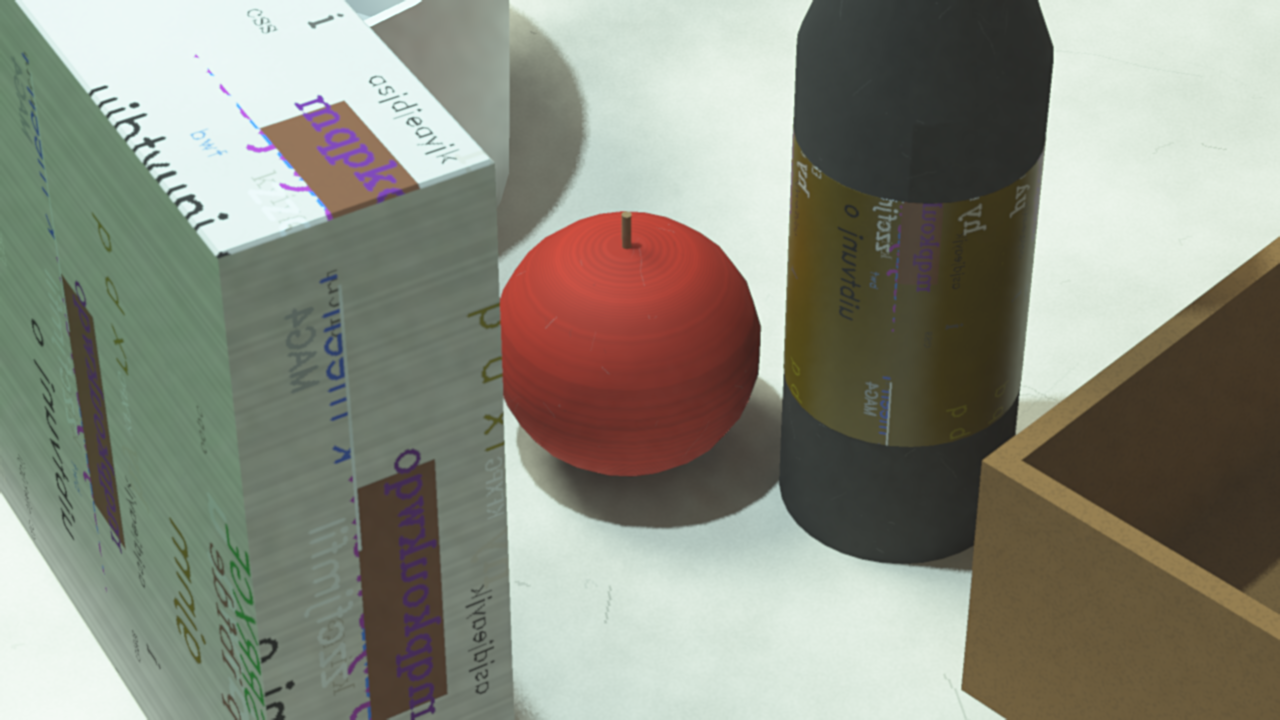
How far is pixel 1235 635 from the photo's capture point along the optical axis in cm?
70.0

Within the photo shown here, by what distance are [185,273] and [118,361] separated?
0.239 ft

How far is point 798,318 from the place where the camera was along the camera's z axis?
30.98 inches

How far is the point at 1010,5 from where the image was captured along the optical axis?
2.377ft

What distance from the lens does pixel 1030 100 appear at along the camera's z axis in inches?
28.96

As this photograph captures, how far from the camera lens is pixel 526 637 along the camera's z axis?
2.611 feet

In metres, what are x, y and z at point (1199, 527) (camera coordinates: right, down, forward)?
(0.143, 0.043, 0.822)

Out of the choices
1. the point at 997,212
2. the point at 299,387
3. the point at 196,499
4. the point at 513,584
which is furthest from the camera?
the point at 513,584

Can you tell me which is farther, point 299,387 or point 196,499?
point 196,499

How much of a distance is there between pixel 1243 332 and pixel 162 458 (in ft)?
0.903

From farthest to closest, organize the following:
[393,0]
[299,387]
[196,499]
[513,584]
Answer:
[393,0], [513,584], [196,499], [299,387]

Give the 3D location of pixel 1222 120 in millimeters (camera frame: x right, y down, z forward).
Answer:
(174, -71, 961)

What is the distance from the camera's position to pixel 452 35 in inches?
33.82

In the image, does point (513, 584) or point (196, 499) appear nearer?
point (196, 499)

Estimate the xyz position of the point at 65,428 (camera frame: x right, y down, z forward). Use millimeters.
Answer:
(-133, 16, 748)

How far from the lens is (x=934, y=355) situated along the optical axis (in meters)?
0.771

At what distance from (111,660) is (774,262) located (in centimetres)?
23.0

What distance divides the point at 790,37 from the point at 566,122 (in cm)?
8.2

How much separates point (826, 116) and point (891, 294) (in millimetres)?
48

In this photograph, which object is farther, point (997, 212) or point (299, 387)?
point (997, 212)

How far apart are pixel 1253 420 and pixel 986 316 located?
0.094 meters

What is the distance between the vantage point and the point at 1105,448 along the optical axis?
76.5cm

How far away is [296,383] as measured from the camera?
62.4 centimetres
